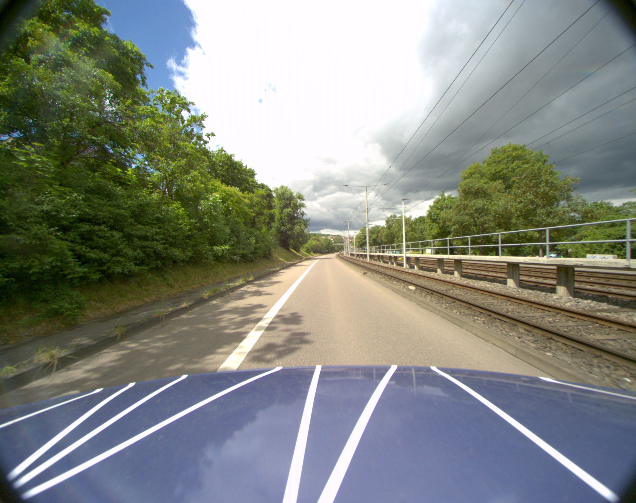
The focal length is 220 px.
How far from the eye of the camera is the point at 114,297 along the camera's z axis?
20.4 ft

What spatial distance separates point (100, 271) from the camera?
261 inches

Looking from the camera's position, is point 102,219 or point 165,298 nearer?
point 102,219

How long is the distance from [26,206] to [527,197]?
26894 millimetres

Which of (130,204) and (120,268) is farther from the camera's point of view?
(130,204)

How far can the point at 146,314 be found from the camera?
5866mm

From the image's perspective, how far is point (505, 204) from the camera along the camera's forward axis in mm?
19275

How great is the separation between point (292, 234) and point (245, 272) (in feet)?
102

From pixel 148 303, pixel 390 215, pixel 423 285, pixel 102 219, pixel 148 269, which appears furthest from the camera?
pixel 390 215

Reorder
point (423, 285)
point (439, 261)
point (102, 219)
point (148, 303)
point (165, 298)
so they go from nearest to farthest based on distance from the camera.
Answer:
point (102, 219) < point (148, 303) < point (165, 298) < point (423, 285) < point (439, 261)

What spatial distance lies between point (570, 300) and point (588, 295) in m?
1.30

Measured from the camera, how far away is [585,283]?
9.03m

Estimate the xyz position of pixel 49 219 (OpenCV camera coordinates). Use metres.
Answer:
(-5.82, -0.73, 4.83)

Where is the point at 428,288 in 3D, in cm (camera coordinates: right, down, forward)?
(462, 145, 946)

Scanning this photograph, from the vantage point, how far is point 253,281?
39.1ft

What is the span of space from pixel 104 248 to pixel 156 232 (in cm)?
258

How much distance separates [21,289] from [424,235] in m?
75.5

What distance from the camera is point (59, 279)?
497cm

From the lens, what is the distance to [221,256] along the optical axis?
1396 cm

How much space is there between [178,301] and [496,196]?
3003 cm

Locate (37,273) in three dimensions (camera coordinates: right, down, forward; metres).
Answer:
(-5.58, 0.39, 4.42)

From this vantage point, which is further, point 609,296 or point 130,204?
point 130,204

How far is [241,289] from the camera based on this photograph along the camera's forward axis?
1015 cm
